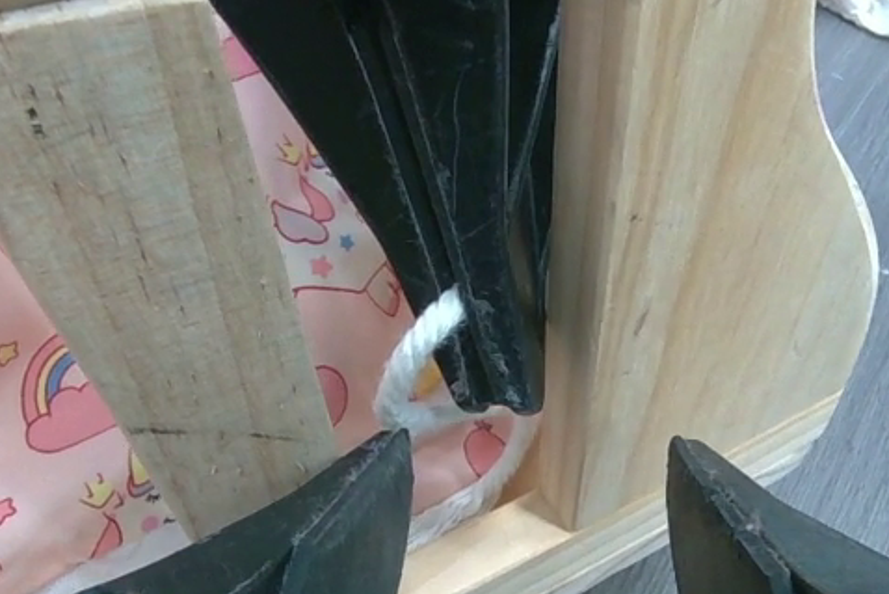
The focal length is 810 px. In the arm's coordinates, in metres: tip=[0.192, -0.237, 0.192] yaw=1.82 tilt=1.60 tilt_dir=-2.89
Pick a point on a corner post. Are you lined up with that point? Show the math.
Corner post: at (689, 183)
Where the gripper would land, going straight down: (528, 560)
Error right in the image: about 0.027 m
Error up in the image: about 0.032 m
Image right, in the arm's axes = (cos(yaw), sin(yaw)) = (cos(1.82), sin(1.82)) = (-0.247, 0.969)
Image up, in the arm's axes = (-sin(yaw), cos(yaw)) = (-0.969, -0.247)
Move = error right * image right + error up * image up = 0.027 * (-0.247, 0.969) + 0.032 * (-0.969, -0.247) = (-0.038, 0.018) m
New position = tip + move = (0.192, -0.237) + (-0.038, 0.018) = (0.154, -0.219) m
Distance to move = sqrt((-0.038)^2 + 0.018^2) = 0.042 m
Lined up (within 0.02 m)? 0.042 >= 0.02, so no
